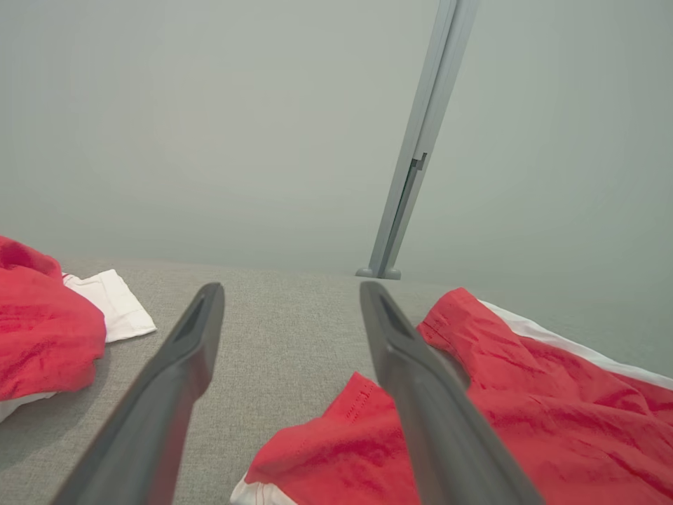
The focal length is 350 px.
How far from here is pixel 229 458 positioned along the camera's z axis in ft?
0.686

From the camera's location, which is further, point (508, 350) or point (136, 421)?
point (508, 350)

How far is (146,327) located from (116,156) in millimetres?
453

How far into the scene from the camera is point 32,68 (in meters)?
0.494

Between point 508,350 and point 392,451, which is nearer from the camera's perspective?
point 392,451

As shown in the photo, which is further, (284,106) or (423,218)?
(423,218)

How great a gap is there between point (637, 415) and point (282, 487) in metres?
0.268

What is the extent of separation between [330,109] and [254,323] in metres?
0.457

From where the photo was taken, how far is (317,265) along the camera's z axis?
2.563 feet

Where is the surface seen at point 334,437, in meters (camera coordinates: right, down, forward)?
(-0.002, 0.102, 0.195)

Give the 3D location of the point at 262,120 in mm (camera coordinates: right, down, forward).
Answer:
(-136, -241, 618)

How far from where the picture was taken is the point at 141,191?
0.626 m

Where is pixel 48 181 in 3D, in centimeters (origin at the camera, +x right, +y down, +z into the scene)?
(-53.4, -13.2, 57.9)

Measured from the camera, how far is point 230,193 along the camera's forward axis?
0.667 m

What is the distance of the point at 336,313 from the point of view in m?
0.375

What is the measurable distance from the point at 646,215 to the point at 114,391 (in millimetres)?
1152

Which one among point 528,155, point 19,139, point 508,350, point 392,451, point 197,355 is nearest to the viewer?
point 197,355

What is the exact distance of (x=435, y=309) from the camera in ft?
1.162

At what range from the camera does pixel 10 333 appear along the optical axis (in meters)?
0.179

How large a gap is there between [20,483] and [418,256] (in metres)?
0.778

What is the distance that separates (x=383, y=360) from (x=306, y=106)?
0.615 meters

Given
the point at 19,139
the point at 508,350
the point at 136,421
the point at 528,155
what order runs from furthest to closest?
the point at 528,155 > the point at 19,139 > the point at 508,350 > the point at 136,421

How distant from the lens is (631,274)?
0.994 meters
